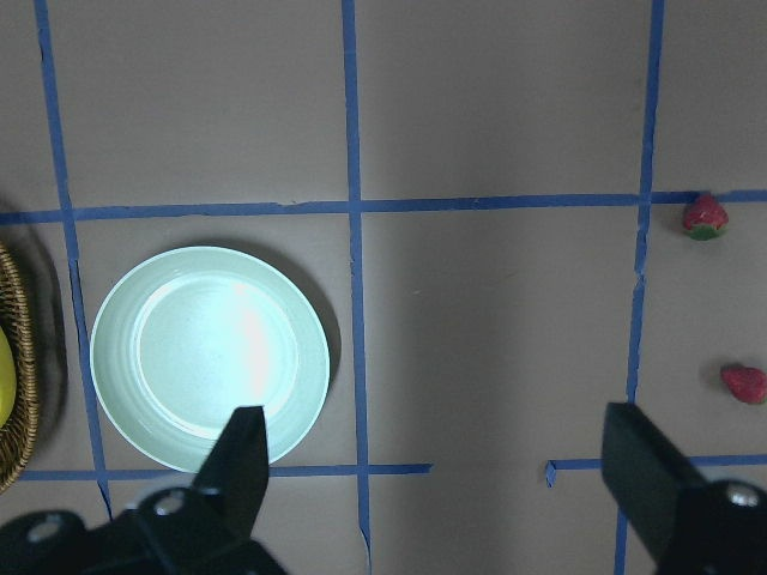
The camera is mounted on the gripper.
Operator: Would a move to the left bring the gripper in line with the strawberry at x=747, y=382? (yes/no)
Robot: No.
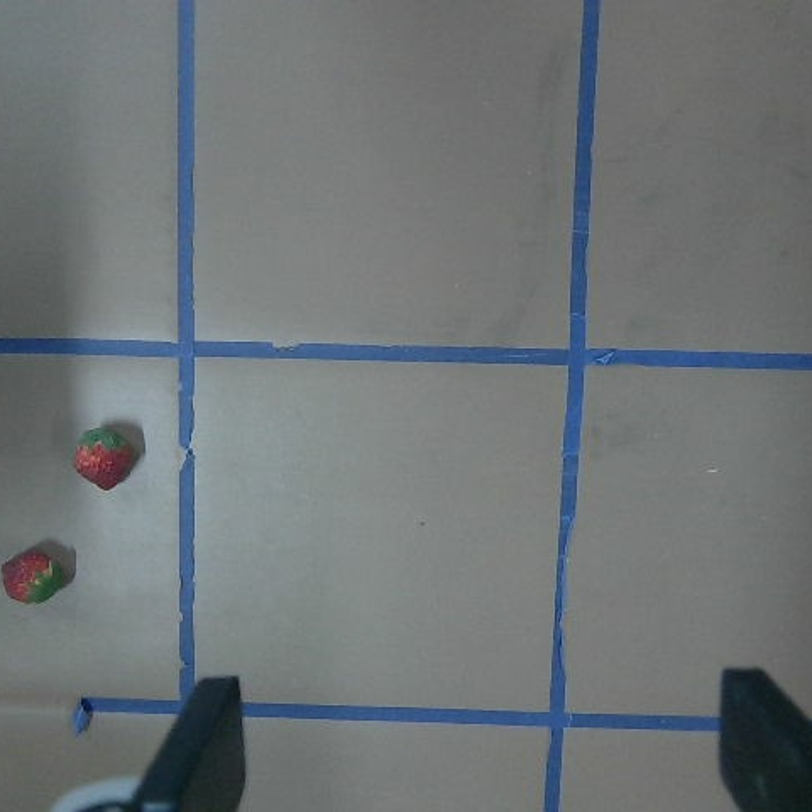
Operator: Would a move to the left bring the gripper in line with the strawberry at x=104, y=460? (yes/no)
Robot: Yes.
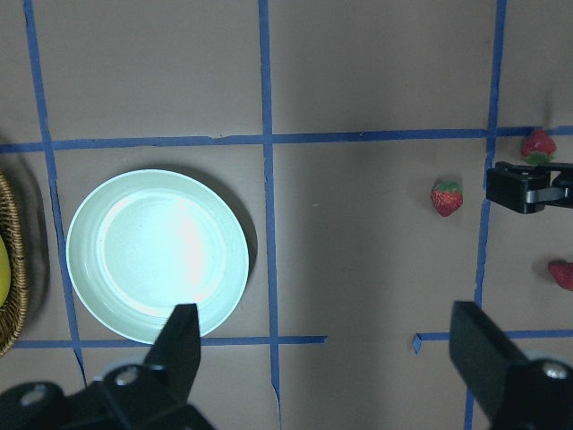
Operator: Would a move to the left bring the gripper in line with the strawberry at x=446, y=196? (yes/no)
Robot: No.
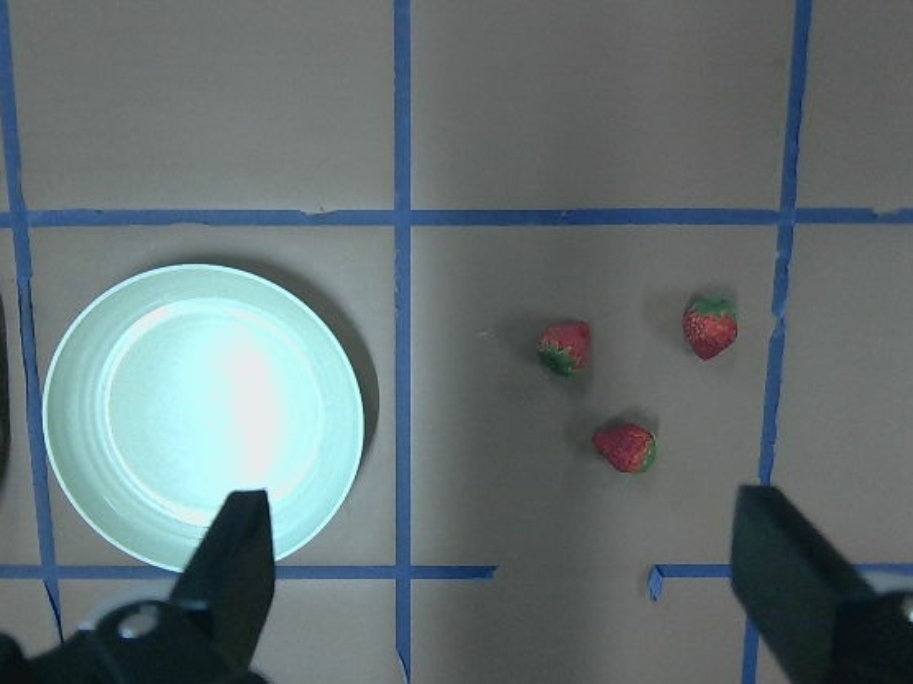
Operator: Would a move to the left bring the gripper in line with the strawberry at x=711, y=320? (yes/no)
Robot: No.
